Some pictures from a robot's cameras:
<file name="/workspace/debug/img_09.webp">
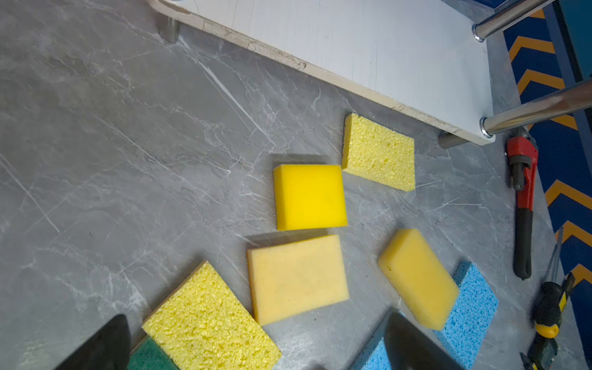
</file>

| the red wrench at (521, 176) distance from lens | 547 mm |
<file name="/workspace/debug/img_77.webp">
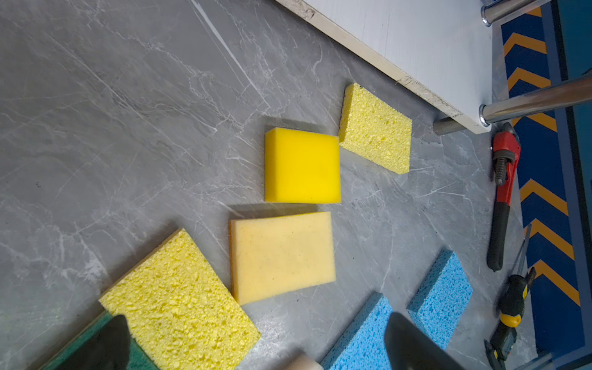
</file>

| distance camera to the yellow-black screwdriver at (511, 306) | 506 mm |
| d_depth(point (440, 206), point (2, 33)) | 293 mm |
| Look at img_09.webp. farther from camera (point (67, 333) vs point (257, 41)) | Point (257, 41) |
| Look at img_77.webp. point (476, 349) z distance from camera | 474 mm |
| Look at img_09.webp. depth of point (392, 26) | 373 mm |
